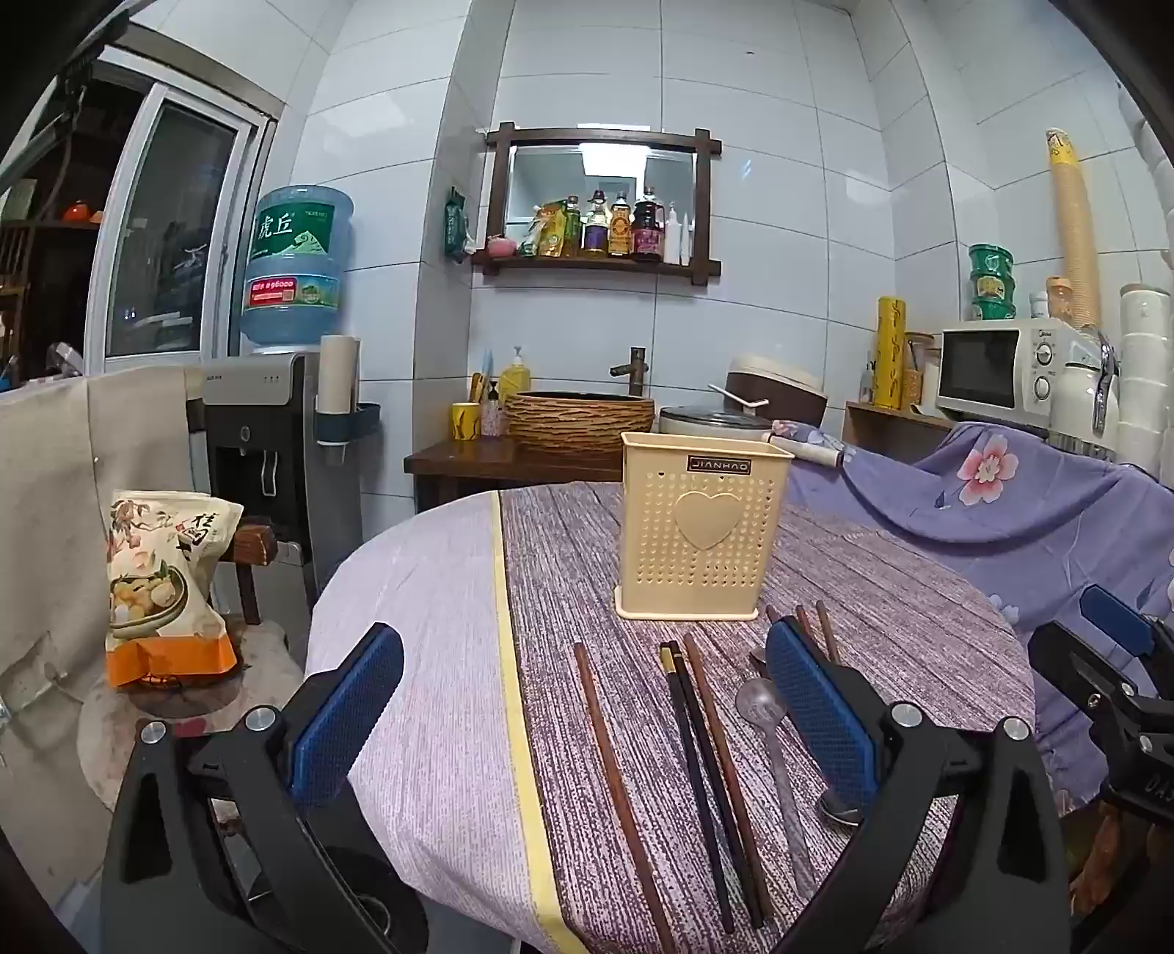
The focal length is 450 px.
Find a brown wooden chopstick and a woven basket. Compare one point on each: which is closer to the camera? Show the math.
Brown wooden chopstick: pixel (617, 789), depth ≈ 20.4 cm
Woven basket: pixel (556, 422), depth ≈ 100.7 cm
Depths: 20.4 < 100.7
Answer: brown wooden chopstick
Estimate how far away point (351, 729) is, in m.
0.08
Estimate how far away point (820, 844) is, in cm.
15.3
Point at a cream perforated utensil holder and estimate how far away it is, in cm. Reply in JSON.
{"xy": [698, 498], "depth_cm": 35.5}
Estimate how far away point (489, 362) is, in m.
1.36
